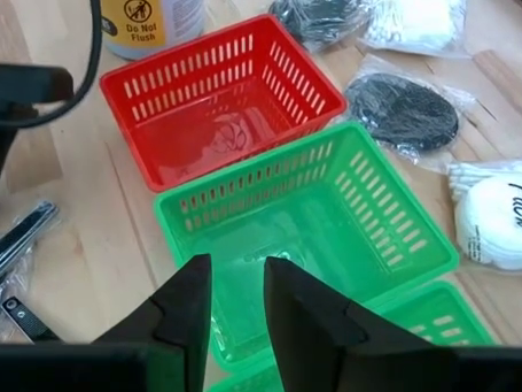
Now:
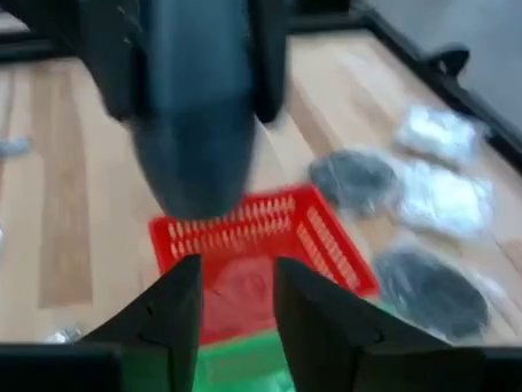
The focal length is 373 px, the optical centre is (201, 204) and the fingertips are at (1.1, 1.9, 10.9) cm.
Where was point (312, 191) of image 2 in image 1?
[274, 25]
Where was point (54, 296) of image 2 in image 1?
[23, 180]
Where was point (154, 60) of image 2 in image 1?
out of view
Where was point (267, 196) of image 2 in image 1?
[225, 36]
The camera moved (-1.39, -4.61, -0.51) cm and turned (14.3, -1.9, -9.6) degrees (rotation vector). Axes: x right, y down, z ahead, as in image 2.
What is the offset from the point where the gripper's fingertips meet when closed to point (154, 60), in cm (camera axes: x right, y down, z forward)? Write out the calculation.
In image 1: out of view, so can't triangulate
Depth ≈ 10.0 cm
Right of the camera = (x − centre x) × depth / focal length = (154 − 201) × 10.0 / 373 = -1.3 cm
Down from the camera = (y − centre y) × depth / focal length = (60 − 204) × 10.0 / 373 = -3.9 cm
From the fingertips = (right, down, depth) − fingertips = (-1.3, -3.9, 10.0) − (1.1, 1.9, 10.9) = (-2.4, -5.8, -0.9) cm
Would the fingertips close on that exact spot? no
